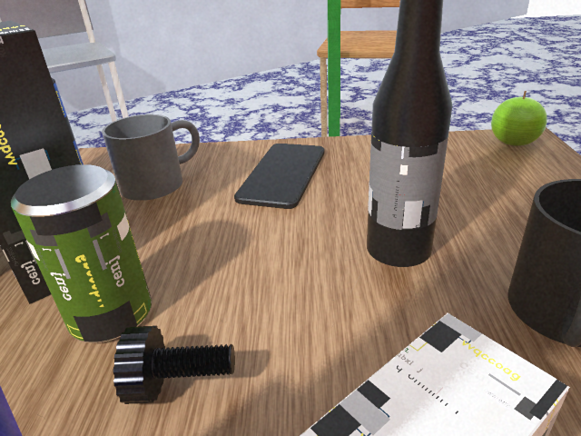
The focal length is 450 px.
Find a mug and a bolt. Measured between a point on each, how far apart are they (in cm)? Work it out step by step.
Mug: at (147, 155), depth ≈ 50.1 cm
Bolt: at (155, 363), depth ≈ 28.7 cm
Gap across the image ≈ 17.7 cm
Depth gap = 50.1 - 28.7 = 21.4 cm
Straight-line distance = √(gap across the image² + depth gap²) = √(17.7² + 21.4²) = 27.8 cm
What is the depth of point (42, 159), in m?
0.347
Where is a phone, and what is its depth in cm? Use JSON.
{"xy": [280, 176], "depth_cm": 54.1}
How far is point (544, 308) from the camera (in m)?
0.318
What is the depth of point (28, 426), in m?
0.289
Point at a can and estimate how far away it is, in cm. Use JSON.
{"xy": [84, 250], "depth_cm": 29.8}
